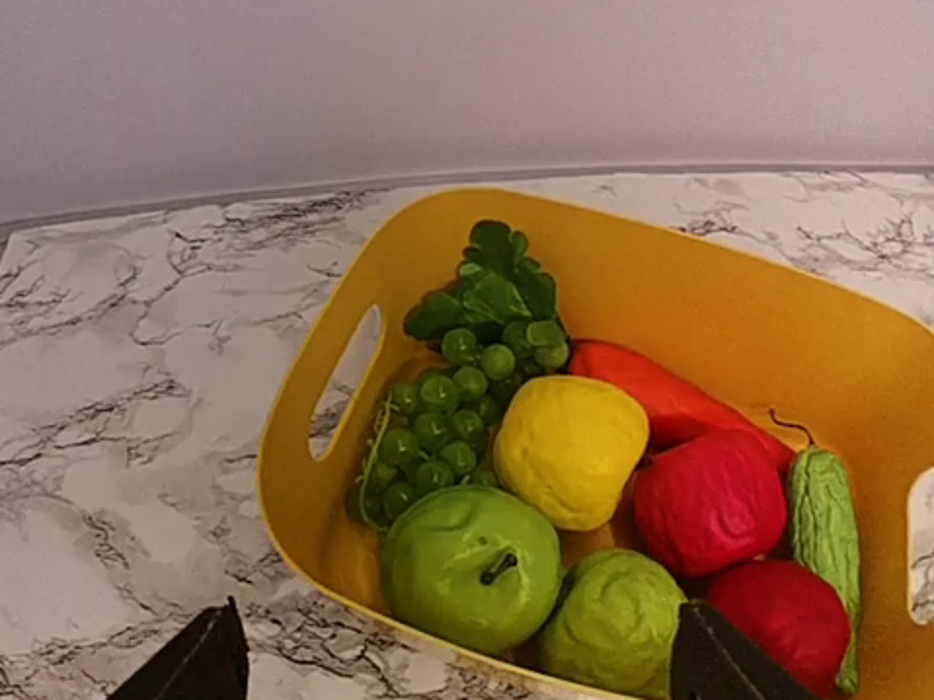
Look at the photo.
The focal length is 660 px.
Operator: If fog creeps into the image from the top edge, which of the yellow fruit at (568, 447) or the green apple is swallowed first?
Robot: the yellow fruit
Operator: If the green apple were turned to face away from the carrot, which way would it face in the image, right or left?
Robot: left
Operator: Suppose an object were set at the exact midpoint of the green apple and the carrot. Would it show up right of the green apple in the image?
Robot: yes
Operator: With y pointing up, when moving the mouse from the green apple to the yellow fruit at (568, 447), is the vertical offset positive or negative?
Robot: positive
